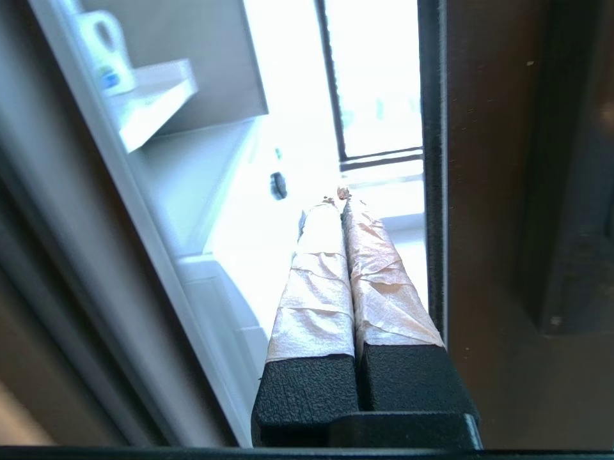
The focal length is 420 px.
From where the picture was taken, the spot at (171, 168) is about 832mm away.
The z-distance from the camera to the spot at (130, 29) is 1044mm.
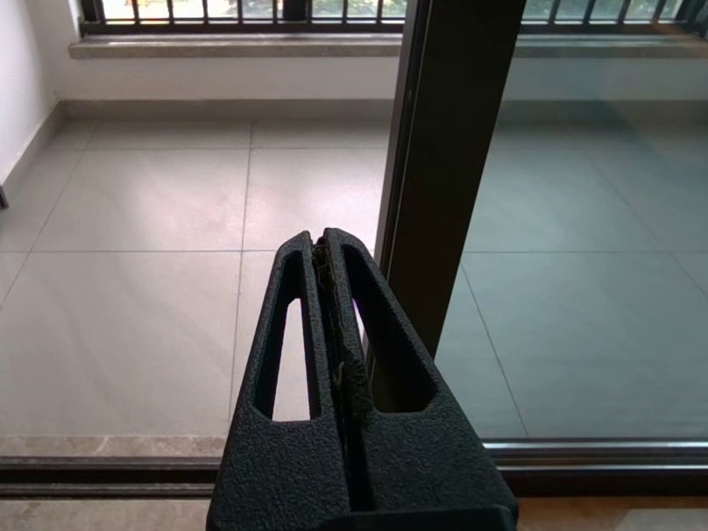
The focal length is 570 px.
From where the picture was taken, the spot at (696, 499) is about 1033mm away.
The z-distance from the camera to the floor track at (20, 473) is 918mm.
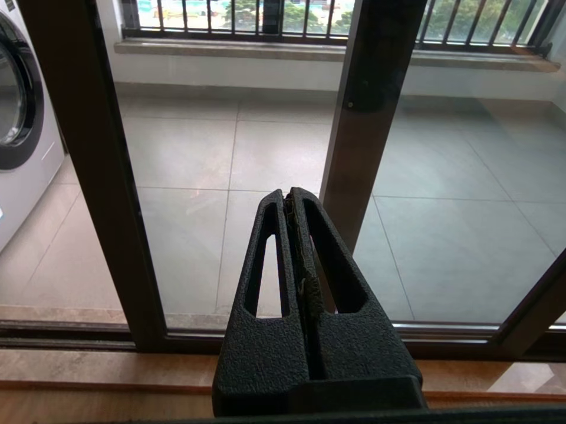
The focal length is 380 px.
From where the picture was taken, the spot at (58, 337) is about 958mm away.
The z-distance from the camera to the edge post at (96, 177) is 589mm.
